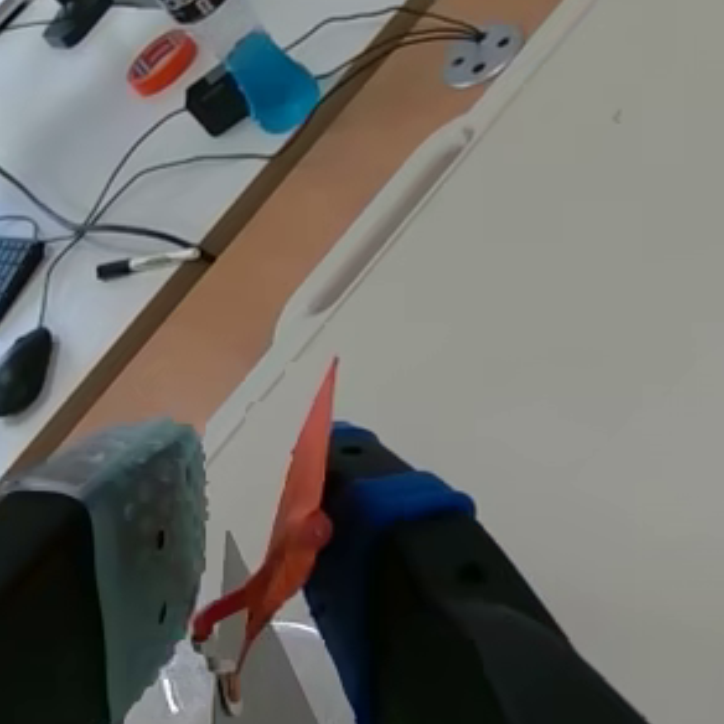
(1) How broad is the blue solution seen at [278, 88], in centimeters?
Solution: 5.7 cm
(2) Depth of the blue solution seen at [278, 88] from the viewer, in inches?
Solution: 35.2 in
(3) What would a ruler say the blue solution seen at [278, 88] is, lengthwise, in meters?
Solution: 0.088 m
